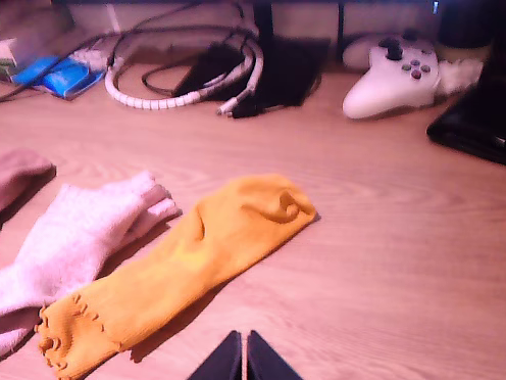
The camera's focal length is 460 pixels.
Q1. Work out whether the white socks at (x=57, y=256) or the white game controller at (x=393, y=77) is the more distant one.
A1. The white game controller.

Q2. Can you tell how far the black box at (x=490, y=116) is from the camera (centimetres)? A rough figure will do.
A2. 46 centimetres.

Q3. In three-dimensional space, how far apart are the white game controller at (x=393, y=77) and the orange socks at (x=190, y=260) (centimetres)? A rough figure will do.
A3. 31 centimetres.

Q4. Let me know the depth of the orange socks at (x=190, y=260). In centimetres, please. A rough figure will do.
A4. 39 centimetres.

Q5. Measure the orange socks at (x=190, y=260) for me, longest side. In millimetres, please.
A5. 251 millimetres.

